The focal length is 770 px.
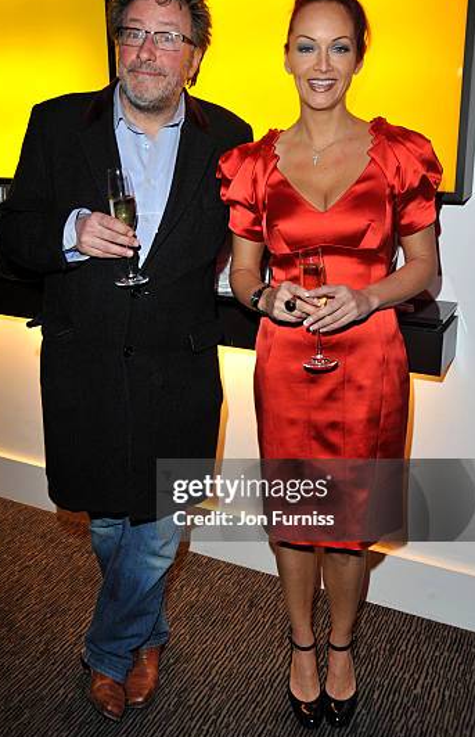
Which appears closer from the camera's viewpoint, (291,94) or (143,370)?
(143,370)

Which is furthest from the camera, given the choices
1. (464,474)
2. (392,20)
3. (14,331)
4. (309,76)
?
(14,331)

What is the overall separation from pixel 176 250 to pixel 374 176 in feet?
1.70

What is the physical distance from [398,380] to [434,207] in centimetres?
45

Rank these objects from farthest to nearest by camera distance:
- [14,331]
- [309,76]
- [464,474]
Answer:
[14,331]
[464,474]
[309,76]

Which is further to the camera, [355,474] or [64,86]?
[64,86]

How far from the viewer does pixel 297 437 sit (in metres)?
2.04

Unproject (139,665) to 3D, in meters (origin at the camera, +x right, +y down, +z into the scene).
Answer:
(-0.30, 0.91, 2.36)

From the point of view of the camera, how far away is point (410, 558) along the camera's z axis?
9.14ft

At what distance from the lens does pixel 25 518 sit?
11.1 feet

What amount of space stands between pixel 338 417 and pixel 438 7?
119cm

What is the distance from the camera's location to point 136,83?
183cm

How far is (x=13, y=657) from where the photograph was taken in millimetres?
2498

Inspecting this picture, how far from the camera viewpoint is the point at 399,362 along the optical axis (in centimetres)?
202

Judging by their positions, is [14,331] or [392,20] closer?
[392,20]

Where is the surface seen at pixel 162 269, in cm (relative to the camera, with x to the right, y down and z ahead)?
(-19, -25, 192)

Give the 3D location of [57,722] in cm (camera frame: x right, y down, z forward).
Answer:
(-52, 102, 223)

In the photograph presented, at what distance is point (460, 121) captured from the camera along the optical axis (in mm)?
2190

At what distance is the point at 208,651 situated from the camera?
254cm

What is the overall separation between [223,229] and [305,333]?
1.15 ft

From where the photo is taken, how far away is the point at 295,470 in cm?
209

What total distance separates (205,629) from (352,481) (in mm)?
948

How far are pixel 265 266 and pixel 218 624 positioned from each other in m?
1.27
